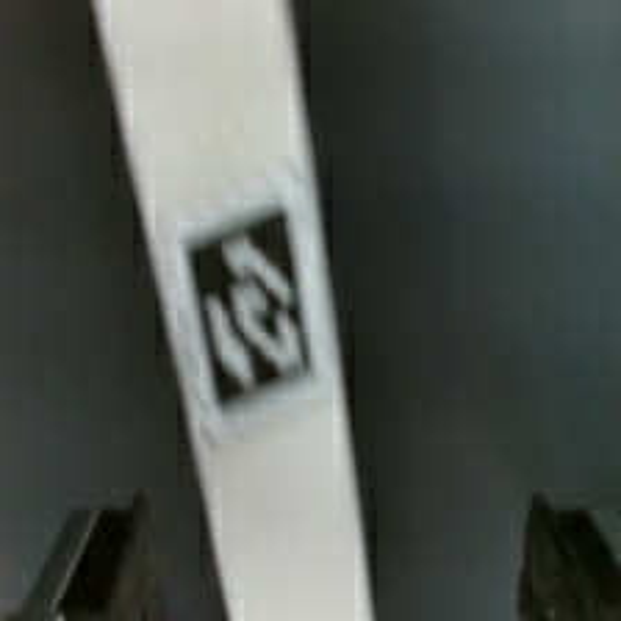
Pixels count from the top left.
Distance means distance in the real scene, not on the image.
The straight-line distance between pixel x=153, y=134 and pixel x=494, y=98 is 3.3 inches.
Out of pixel x=408, y=206 and pixel x=153, y=134, closest to the camera is pixel x=153, y=134.
Pixel x=519, y=522 has a depth from the camera of 5.3 inches.
